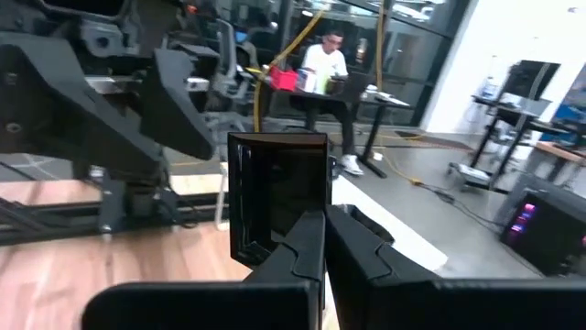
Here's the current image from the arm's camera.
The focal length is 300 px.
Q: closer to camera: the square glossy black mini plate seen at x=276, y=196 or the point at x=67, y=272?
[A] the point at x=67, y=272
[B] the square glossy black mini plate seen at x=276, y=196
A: B
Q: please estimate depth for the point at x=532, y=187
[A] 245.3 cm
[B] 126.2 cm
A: A
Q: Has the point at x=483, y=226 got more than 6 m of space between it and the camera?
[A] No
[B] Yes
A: A
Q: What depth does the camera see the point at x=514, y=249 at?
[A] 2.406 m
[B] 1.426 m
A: A
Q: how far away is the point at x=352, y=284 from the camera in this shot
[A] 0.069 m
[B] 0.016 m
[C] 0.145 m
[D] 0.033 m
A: A
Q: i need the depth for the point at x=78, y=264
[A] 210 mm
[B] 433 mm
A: B
